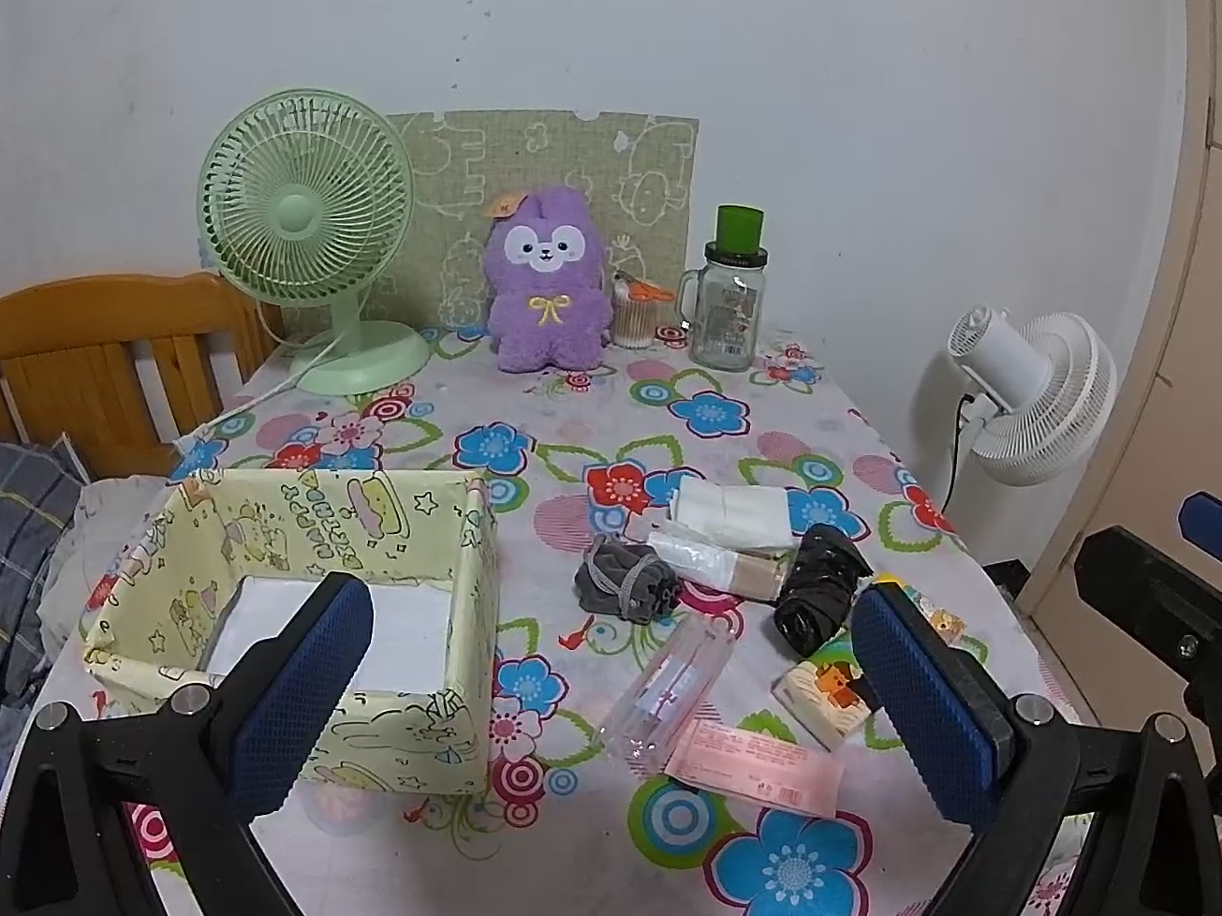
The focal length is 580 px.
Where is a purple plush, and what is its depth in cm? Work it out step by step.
Location: (545, 279)
Edges: (489, 284), (602, 276)
Span in pixels = sqrt((602 - 489)^2 + (284 - 276)^2) = 113 px
Actual span: about 13.0 cm
Distance from the camera = focal length * actual span / span in pixels = 580 * 13.0 / 113 = 66.7 cm
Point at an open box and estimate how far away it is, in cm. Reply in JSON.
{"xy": [468, 574], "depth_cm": 25.3}
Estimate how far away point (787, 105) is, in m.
0.649
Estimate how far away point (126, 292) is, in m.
0.613
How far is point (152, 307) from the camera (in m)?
0.633
